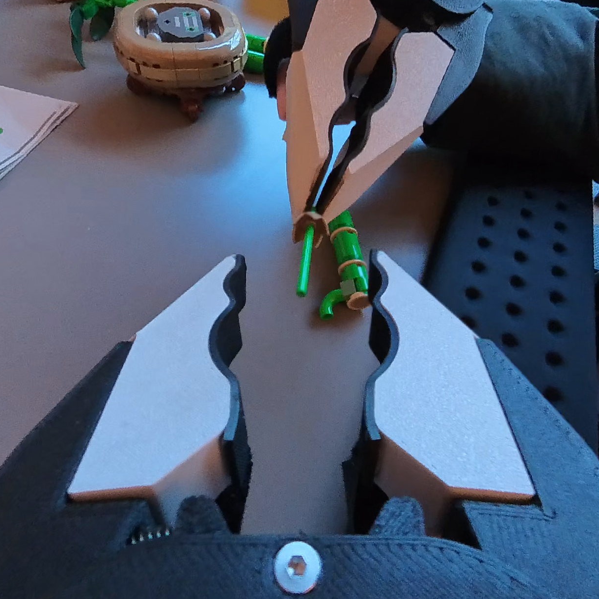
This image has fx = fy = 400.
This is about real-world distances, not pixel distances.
distance from the spot at (152, 315) to the spot at (36, 36): 335 mm
the spot at (333, 46) → the spot at (258, 404) length: 163 mm
measured depth of the spot at (36, 36): 369 mm
